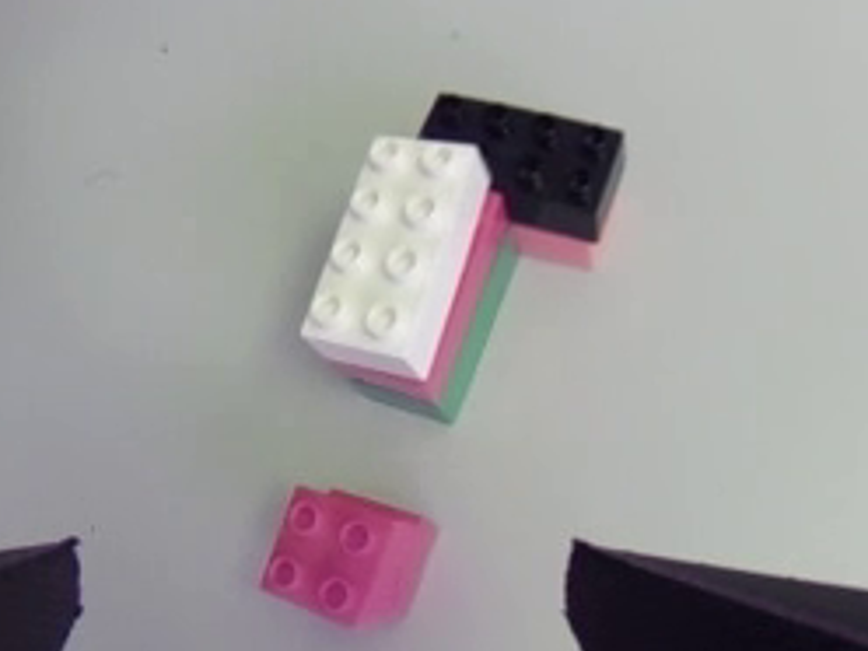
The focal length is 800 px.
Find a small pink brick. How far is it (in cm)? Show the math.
Location: (344, 568)
Endpoints: (327, 618), (366, 502)
Span in the image = √((366 - 327)² + (618 - 502)²) = 122 px
Physical span ≈ 3.3 cm
Distance = focal length · physical span / span in the image = 800 · 3.3 / 122 = 21.6 cm
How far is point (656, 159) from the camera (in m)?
0.259
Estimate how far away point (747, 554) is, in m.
0.203
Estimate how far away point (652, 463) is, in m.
0.224
